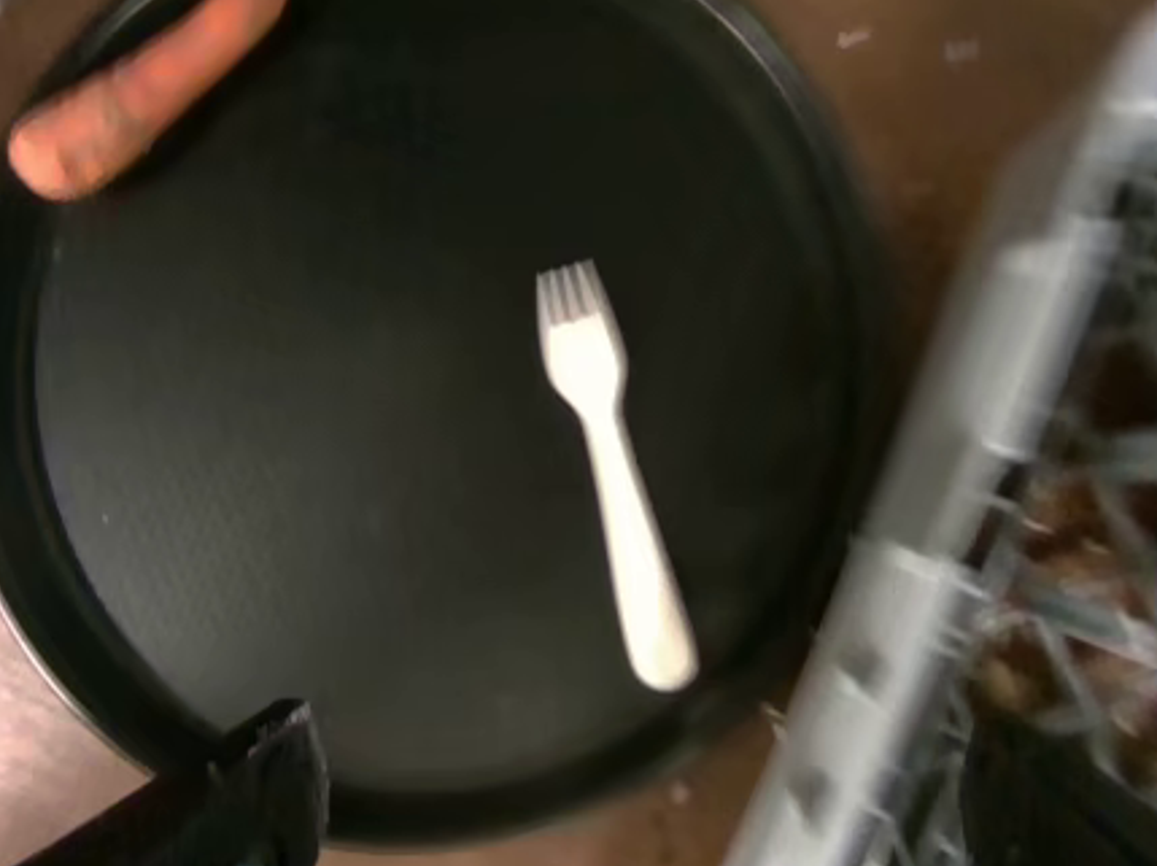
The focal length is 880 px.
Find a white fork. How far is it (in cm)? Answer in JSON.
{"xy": [578, 333], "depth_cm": 32.0}
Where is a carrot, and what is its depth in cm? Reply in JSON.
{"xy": [87, 133], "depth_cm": 33.1}
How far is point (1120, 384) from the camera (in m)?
0.308
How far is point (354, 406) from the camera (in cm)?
34.0
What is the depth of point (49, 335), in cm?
35.6
